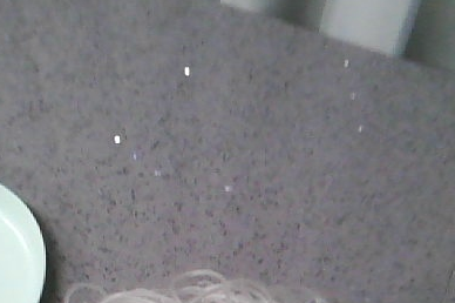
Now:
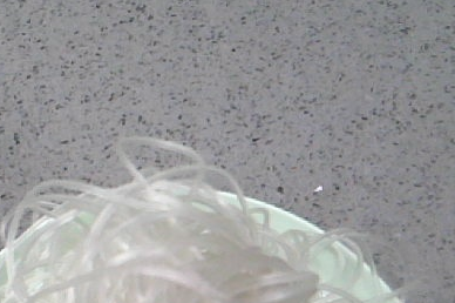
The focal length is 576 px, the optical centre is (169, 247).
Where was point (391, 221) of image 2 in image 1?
[25, 164]
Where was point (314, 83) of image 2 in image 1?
out of view
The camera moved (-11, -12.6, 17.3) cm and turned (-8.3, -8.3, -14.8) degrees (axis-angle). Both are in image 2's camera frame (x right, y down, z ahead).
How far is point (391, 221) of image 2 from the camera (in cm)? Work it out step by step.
Match in image 1: (25, 164)
Lens distortion: small
With the camera's turn undone = (25, 164) rotated by (8.3, 8.3, 14.8) degrees = (144, 56)
Disparity in x = 144 - 391 = -247 px
Pixels from centre = 144 - 169 = -25 px
Depth = (focal length * move right - pixels from centre * move ahead) / disparity = (576 * (-11) - (-25) * 17.3) / (-247) = (-6336 - (-432.5)) / (-247) = -5903.5 / (-247) = 23.9 cm
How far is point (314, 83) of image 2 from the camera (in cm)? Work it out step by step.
Match in image 1: out of view, so can't triangulate
Depth ≈ 27.5 cm
